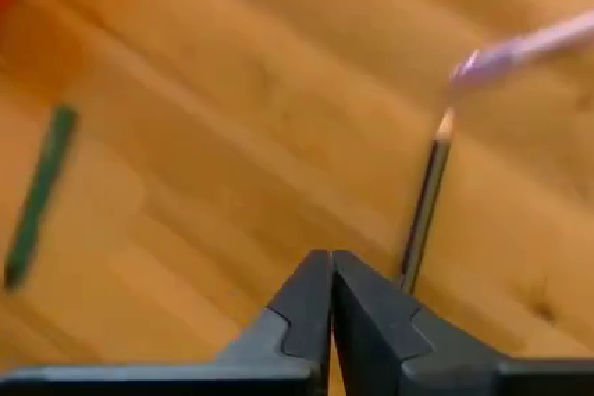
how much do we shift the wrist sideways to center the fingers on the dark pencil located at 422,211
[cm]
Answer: About 4.4 cm to the right, I think.
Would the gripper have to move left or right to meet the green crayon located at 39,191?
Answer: Left, judging by the image.
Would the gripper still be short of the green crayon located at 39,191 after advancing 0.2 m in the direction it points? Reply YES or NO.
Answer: NO
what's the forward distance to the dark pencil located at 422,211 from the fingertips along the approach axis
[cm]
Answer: 8.0 cm forward.
